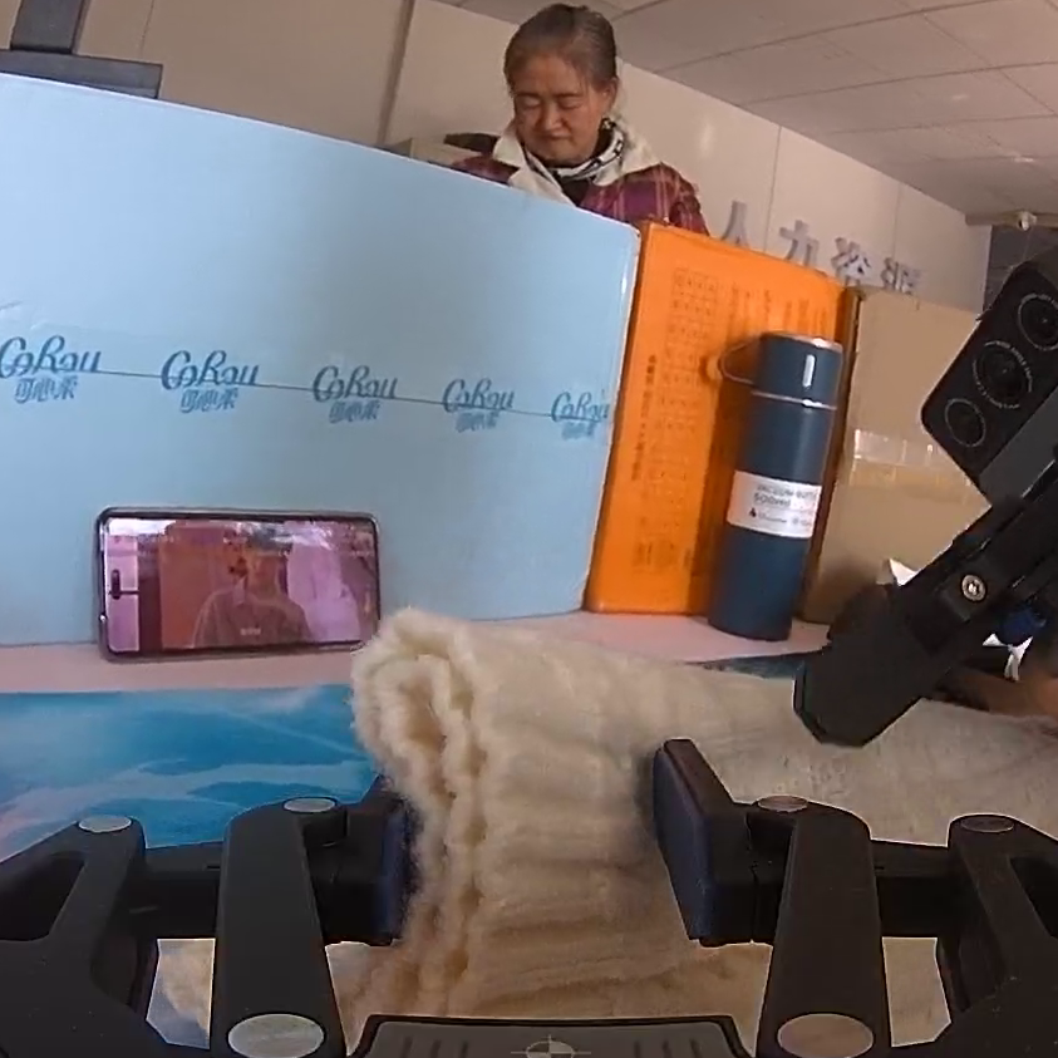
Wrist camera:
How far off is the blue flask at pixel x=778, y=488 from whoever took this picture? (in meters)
0.659 meters.
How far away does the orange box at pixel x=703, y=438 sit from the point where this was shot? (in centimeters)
69.7 centimeters.
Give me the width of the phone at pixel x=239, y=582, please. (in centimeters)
7.3 centimeters.
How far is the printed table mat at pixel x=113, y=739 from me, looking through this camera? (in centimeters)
33.5 centimeters.
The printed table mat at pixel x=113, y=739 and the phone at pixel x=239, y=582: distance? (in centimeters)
14.4 centimeters.
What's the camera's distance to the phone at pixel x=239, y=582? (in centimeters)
46.7 centimeters.
